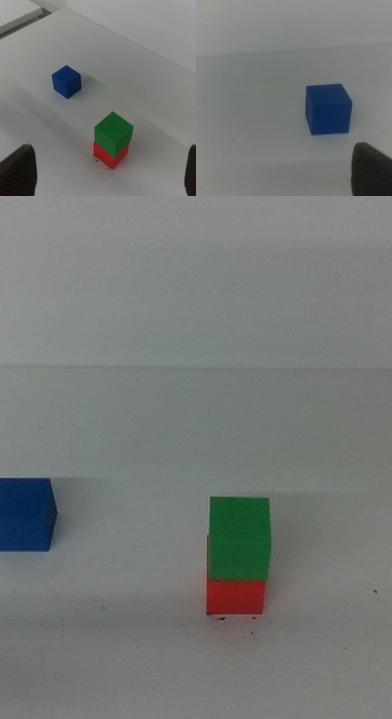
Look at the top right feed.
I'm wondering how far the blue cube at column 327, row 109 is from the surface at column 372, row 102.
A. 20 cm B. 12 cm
B. 12 cm
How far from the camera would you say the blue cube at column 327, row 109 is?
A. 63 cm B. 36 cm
B. 36 cm
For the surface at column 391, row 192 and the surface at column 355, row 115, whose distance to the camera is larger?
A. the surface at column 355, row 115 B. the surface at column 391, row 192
A. the surface at column 355, row 115
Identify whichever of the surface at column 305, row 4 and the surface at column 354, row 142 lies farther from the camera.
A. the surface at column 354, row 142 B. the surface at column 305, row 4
B. the surface at column 305, row 4
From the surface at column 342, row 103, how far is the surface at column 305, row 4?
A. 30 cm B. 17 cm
A. 30 cm
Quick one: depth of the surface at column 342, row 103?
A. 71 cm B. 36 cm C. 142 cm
B. 36 cm
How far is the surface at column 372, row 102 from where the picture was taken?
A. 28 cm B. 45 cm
B. 45 cm
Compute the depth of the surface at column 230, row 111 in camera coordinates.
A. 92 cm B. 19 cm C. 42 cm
C. 42 cm
